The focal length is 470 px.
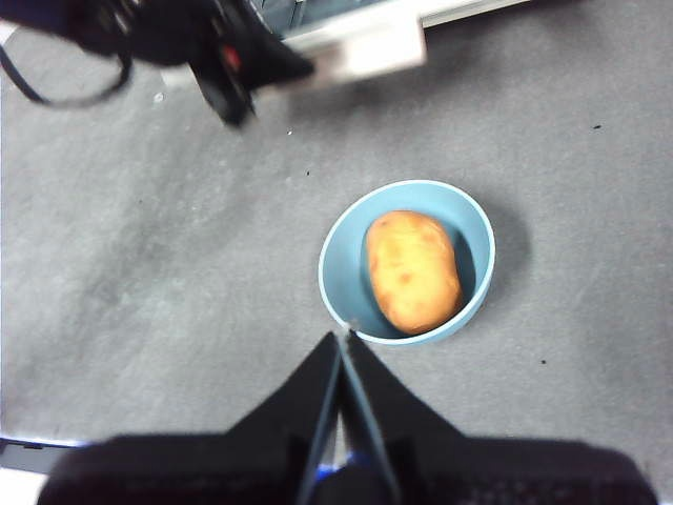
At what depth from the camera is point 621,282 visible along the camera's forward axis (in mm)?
304

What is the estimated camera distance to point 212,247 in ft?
1.512

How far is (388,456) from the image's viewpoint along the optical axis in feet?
0.237

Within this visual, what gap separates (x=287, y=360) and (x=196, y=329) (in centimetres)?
10.2

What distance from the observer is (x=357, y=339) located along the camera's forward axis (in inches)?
4.87

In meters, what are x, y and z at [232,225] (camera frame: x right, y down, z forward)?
(-0.110, -0.025, 0.464)

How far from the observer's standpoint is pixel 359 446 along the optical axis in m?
0.097

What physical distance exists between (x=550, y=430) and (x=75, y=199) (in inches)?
22.71

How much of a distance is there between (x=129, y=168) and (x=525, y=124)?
44.8cm

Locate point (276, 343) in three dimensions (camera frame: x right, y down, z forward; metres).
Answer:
(-0.056, 0.075, 0.385)

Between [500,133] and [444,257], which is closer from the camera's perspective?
[444,257]

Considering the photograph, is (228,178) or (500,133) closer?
(500,133)

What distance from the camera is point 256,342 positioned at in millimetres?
393

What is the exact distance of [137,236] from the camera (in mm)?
513

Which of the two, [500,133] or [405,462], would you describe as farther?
[500,133]

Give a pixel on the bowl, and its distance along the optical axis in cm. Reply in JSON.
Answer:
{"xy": [343, 283], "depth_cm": 34.1}

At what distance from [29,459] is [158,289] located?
18.7cm

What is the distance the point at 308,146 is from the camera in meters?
0.473
